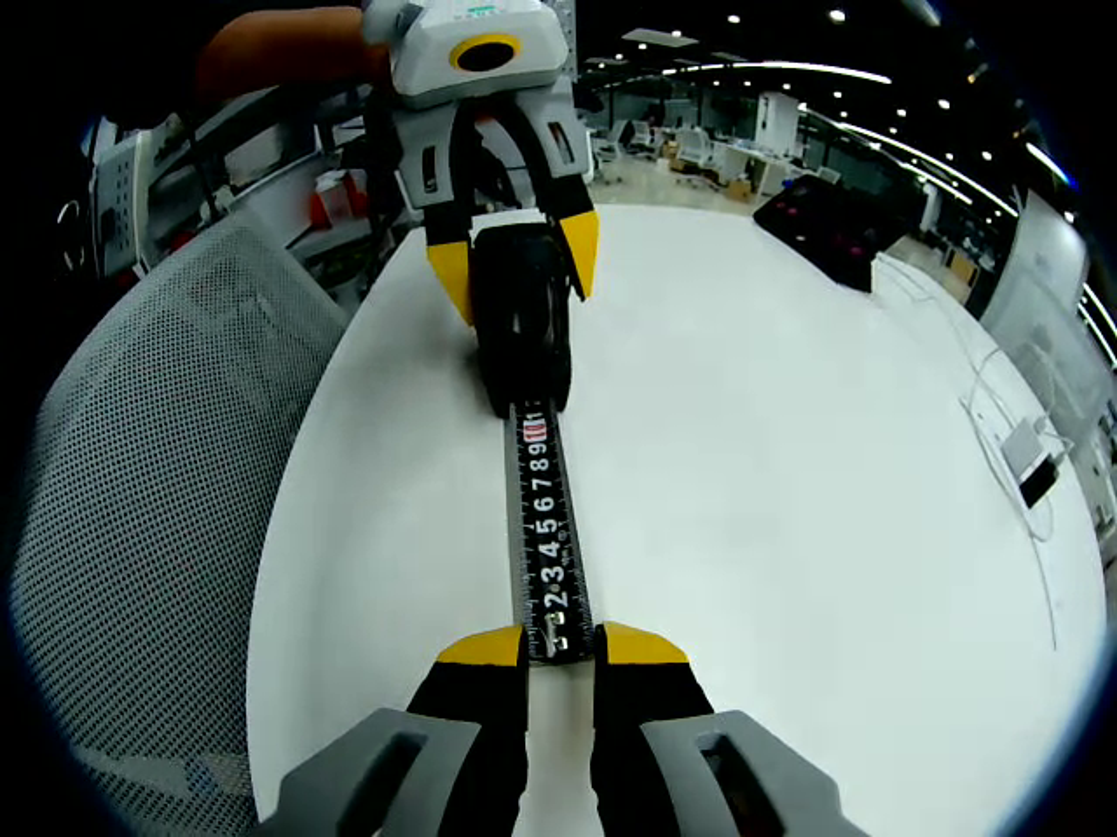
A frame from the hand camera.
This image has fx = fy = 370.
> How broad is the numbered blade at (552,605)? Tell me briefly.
Measured across, the numbered blade at (552,605) comes to 2.5 centimeters.
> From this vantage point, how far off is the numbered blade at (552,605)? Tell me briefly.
From the lens, the numbered blade at (552,605) is about 11.7 centimeters away.
